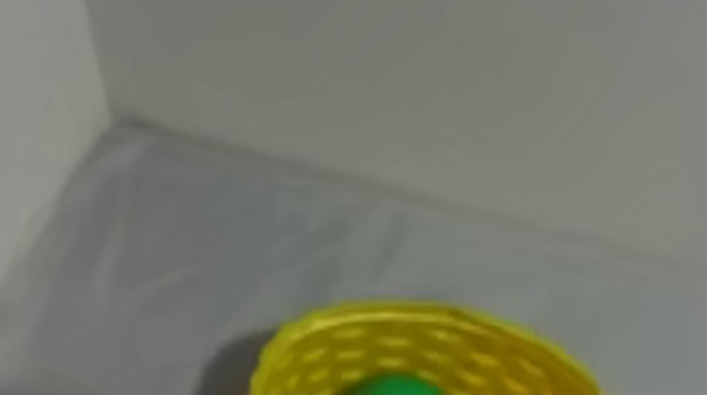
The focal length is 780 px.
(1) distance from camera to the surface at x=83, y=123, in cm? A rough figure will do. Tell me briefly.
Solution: From the lens, the surface at x=83, y=123 is about 61 centimetres away.
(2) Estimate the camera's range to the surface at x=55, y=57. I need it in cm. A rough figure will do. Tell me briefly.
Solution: Looking through the camera, the surface at x=55, y=57 is about 54 centimetres away.
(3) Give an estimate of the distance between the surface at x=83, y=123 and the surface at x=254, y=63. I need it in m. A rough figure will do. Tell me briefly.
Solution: distance from the surface at x=83, y=123 to the surface at x=254, y=63 is roughly 0.16 metres
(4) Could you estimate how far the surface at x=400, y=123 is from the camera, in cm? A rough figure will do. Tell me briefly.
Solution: Seen from the camera, the surface at x=400, y=123 lies at a depth of 57 centimetres.
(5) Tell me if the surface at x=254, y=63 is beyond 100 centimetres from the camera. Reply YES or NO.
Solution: NO
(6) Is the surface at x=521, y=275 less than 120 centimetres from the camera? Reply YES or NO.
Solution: YES
